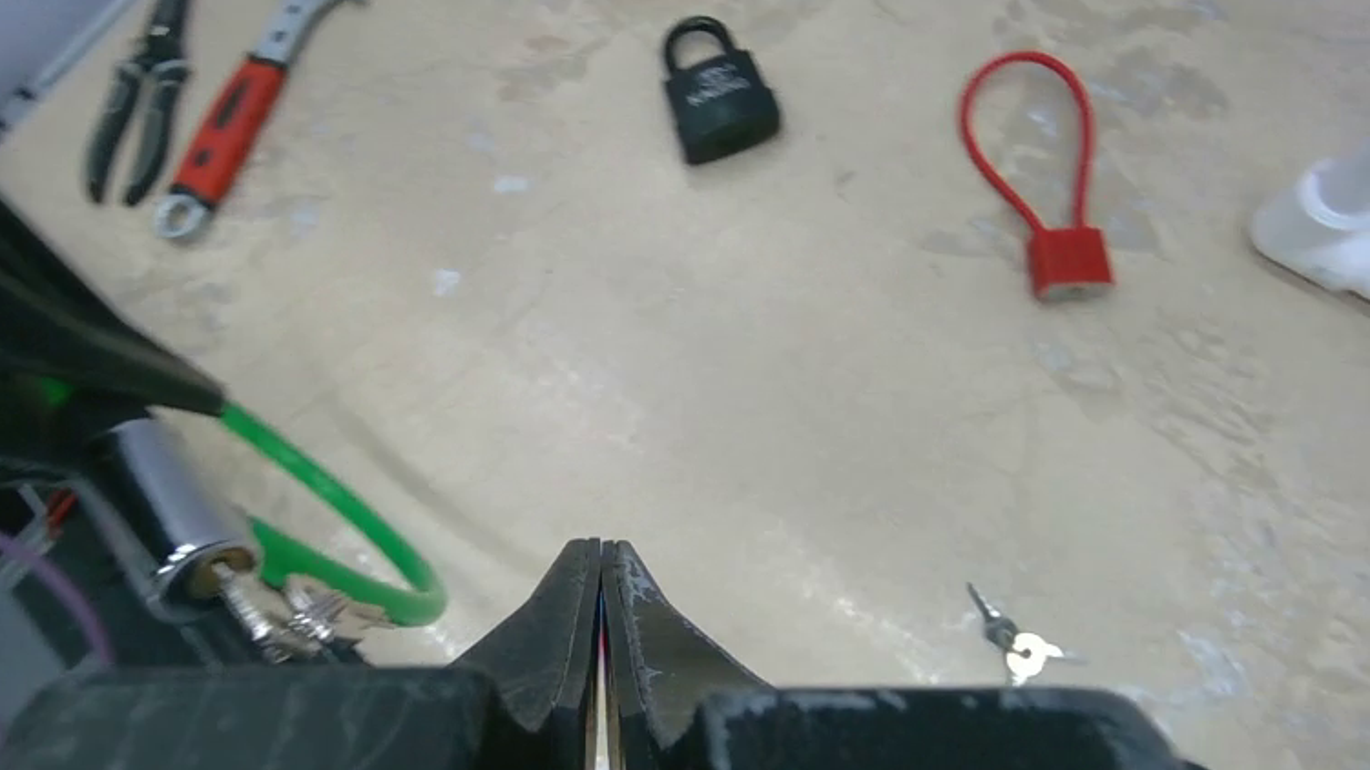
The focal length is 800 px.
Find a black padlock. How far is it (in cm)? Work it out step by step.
Location: (717, 93)
Edges: (668, 98), (757, 72)
Size in the image = √((757 − 668)² + (98 − 72)²) = 93 px
Actual size ≈ 5.0 cm
Distance = focal length × actual size ÷ size in the image = 800 × 5.0 ÷ 93 = 43.0 cm
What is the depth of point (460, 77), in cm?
49.3
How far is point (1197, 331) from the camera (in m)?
0.384
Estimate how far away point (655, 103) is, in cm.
46.5
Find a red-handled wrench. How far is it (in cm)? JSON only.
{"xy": [239, 112], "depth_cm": 49.8}
